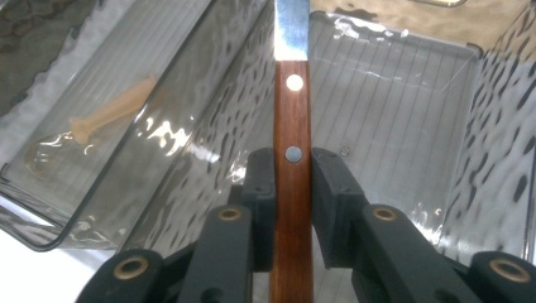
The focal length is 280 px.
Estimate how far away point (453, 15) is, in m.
0.212
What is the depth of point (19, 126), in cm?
23.2
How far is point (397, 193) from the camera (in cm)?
19.1
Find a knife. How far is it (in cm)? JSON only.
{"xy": [291, 164], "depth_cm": 9.0}
